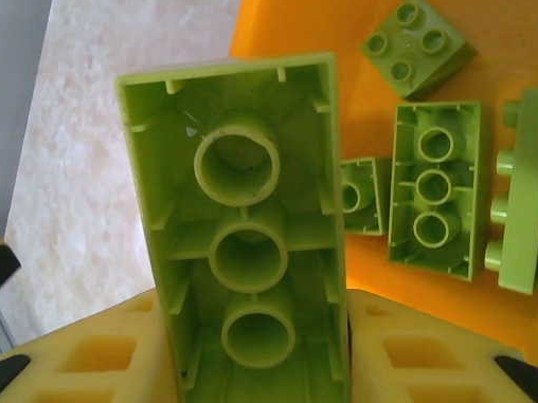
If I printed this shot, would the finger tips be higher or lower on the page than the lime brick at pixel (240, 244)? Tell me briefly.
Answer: The finger tips are lower in the shot.
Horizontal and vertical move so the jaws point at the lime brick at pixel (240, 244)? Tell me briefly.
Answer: Adjust 5 millimeters to the left and 21 millimeters up.
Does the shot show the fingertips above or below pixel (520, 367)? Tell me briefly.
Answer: In the shot, the fingertips are above pixel (520, 367).
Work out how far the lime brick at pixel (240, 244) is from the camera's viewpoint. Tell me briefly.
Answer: Roughly 82 millimeters.
